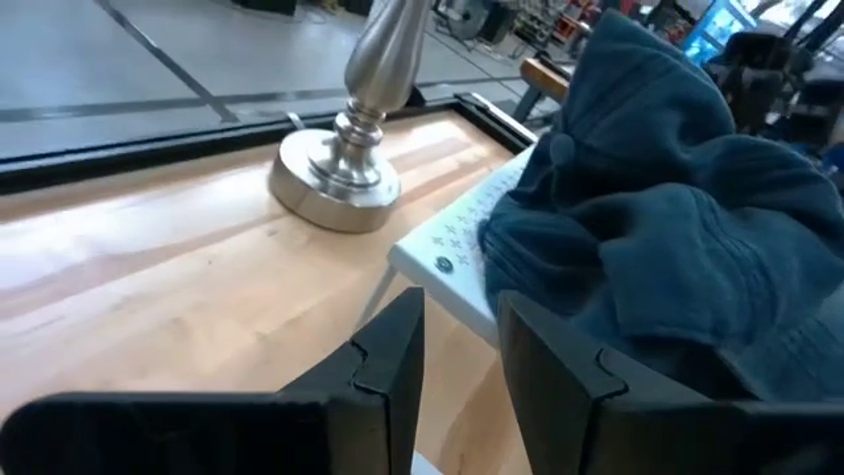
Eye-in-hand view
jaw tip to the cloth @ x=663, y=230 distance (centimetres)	9.8
